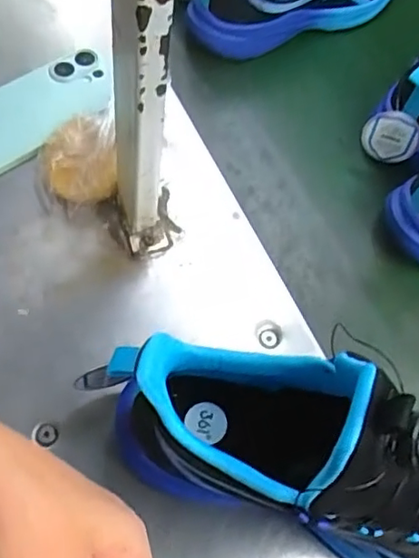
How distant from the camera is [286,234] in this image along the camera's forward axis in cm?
51.5

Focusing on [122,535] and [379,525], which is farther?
[379,525]

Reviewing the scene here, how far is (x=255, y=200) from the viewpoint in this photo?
20.71 inches

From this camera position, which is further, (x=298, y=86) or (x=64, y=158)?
(x=298, y=86)

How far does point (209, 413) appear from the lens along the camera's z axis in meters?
0.378

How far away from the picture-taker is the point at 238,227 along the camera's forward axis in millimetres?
485

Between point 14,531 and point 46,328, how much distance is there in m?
0.238

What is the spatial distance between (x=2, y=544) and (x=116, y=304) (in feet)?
0.838

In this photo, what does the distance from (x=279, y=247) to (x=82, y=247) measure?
16.7 cm

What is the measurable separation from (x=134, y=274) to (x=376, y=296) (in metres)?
0.204

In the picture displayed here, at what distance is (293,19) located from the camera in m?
0.590

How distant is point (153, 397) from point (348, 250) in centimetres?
27.4

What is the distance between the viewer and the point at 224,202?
1.591 ft

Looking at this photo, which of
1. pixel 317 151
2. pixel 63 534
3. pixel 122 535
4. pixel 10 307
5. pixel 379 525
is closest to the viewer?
pixel 63 534

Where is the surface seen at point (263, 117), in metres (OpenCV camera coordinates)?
(0.052, -0.157, 0.567)

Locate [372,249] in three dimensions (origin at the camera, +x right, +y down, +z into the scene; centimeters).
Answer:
(14.2, -2.6, 51.9)

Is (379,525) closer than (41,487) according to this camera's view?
No

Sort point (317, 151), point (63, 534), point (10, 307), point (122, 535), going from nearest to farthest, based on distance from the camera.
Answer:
point (63, 534)
point (122, 535)
point (10, 307)
point (317, 151)

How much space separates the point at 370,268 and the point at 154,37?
29.3 cm

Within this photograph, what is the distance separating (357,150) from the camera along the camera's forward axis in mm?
572

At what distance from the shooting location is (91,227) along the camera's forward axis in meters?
0.469

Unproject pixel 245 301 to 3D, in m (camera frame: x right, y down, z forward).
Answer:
(0.028, 0.018, 0.471)

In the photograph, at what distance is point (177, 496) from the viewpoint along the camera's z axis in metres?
0.377
